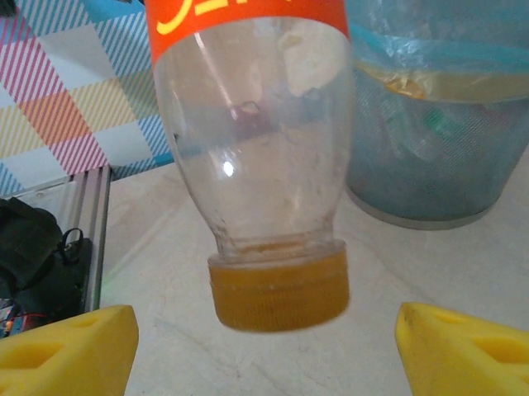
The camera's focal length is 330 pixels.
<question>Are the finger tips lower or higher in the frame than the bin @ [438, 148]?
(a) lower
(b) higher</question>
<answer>a</answer>
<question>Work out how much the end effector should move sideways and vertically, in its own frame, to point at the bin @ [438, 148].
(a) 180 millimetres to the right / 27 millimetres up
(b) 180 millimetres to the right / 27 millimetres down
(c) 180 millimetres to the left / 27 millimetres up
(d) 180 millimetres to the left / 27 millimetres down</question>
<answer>b</answer>
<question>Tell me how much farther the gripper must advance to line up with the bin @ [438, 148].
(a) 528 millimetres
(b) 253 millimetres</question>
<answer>b</answer>
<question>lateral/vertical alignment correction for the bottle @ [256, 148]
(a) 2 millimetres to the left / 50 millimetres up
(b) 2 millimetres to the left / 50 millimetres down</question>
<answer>a</answer>
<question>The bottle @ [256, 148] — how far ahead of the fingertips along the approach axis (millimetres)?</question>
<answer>5 millimetres</answer>
